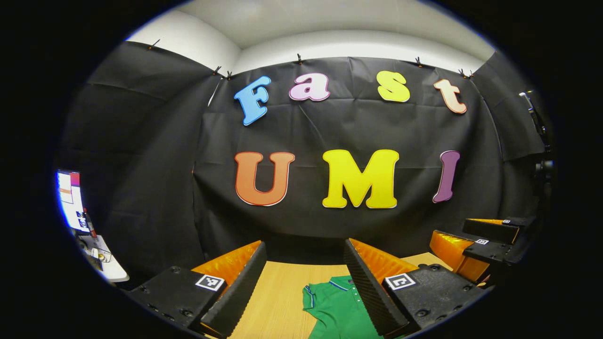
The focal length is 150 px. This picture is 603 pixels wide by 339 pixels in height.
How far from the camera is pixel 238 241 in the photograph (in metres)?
0.65

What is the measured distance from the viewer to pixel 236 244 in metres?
0.64

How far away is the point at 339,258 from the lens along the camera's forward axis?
0.59 m
